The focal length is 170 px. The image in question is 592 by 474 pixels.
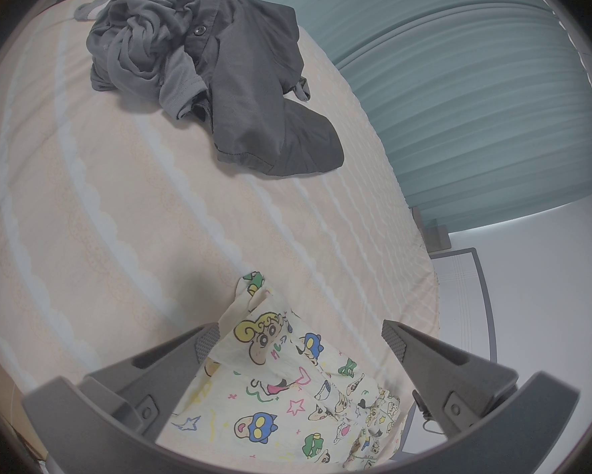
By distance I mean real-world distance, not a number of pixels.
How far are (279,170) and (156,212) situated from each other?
0.494ft

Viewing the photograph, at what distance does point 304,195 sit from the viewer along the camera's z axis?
26.9 centimetres

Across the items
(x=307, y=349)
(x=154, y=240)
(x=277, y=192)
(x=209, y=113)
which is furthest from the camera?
(x=277, y=192)

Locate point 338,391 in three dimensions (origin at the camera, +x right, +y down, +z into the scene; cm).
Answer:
(6.4, 23.2, 20.1)

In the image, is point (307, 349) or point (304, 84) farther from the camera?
point (304, 84)

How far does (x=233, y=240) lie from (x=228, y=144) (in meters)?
0.095

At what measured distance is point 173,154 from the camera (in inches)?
5.55

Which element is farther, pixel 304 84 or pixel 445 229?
pixel 445 229

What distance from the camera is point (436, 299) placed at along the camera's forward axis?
714 millimetres

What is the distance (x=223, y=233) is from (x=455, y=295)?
56.97 inches

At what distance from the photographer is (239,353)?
0.354 ft

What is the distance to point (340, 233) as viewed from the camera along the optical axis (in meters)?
0.320

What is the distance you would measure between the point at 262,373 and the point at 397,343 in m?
0.111

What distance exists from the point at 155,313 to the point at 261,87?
0.751 feet

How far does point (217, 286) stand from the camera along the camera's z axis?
0.491 ft

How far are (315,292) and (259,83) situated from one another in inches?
10.25

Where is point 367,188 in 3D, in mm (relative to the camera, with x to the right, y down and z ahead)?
(219, -151, 500)

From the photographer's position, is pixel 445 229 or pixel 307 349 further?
pixel 445 229

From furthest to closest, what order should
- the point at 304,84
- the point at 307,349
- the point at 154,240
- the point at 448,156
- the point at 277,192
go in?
1. the point at 448,156
2. the point at 304,84
3. the point at 277,192
4. the point at 307,349
5. the point at 154,240

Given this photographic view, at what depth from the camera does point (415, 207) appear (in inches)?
56.20

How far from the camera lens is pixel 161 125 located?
0.133 m

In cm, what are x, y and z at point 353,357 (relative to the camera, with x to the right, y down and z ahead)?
(10.6, 22.4, 27.1)

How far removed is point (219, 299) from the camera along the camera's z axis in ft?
0.484
